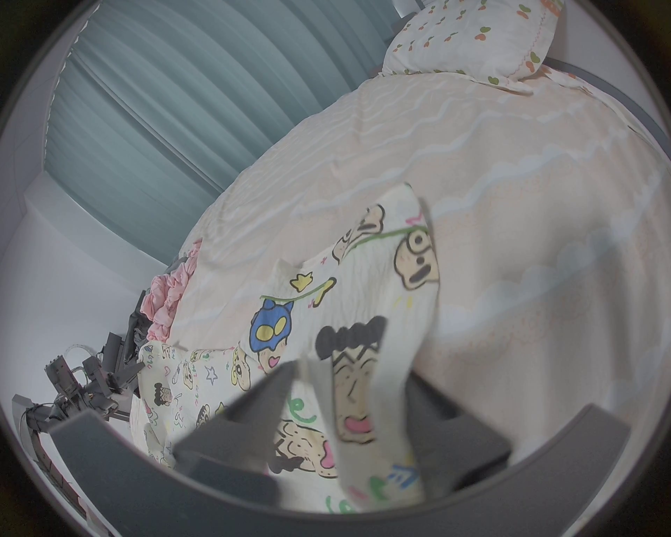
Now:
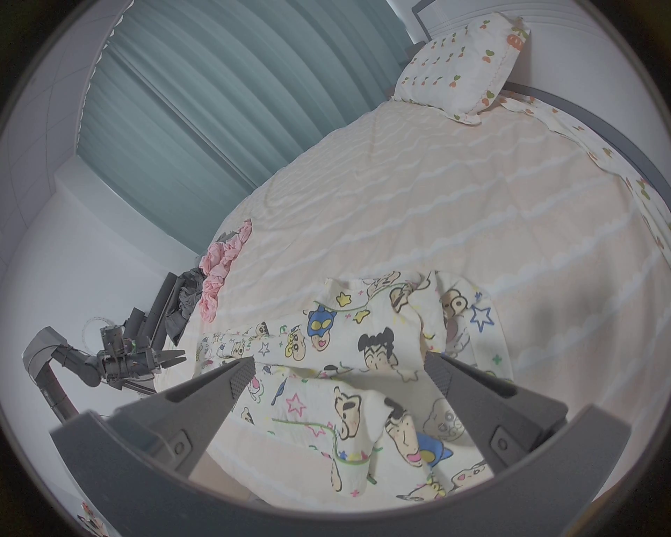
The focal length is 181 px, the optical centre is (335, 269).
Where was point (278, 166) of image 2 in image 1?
[245, 166]
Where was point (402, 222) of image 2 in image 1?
[481, 329]
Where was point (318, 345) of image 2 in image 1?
moved
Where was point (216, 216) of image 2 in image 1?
[184, 227]
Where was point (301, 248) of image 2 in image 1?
[235, 328]
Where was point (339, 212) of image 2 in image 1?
[300, 254]
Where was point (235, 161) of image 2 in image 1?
[198, 164]
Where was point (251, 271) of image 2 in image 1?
[186, 337]
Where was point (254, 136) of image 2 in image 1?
[217, 132]
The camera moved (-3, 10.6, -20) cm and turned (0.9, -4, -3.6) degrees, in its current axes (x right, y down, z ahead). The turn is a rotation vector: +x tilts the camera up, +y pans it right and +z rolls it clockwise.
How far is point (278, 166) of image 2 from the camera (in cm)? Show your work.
Same point in image 1: (245, 166)
Lens distortion: too large to triangulate
Depth by eye ≈ 137.7 cm
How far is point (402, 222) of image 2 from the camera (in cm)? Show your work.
Same point in image 1: (481, 329)
Lens distortion: too large to triangulate
Depth by eye ≈ 26.4 cm
